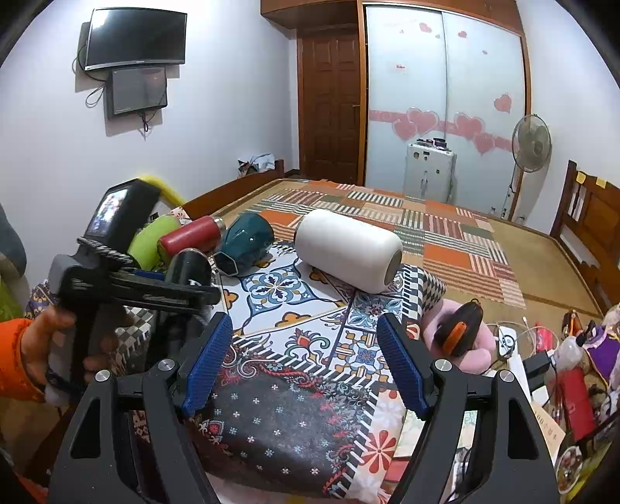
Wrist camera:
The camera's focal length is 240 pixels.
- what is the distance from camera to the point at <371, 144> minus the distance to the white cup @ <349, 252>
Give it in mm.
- My estimate is 1646 millimetres.
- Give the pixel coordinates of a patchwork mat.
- <446, 240>
